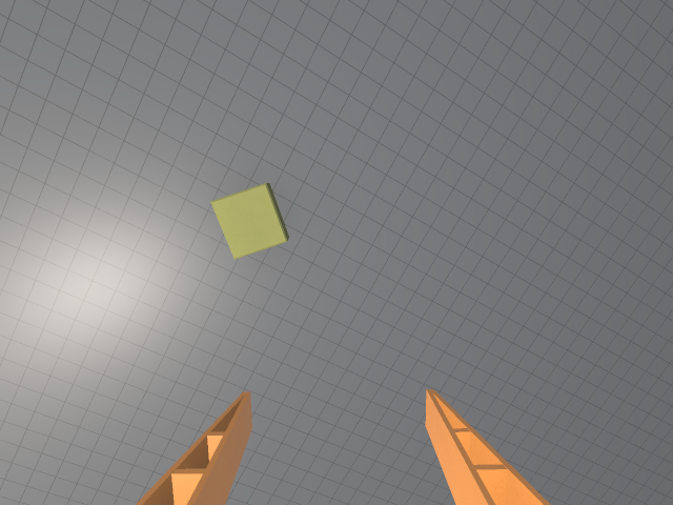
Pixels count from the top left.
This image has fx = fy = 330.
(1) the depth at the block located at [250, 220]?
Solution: 18 cm
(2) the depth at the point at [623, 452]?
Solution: 26 cm
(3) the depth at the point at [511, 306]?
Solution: 22 cm
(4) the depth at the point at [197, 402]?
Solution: 22 cm
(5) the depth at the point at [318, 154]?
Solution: 19 cm
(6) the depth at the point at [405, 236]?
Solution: 21 cm
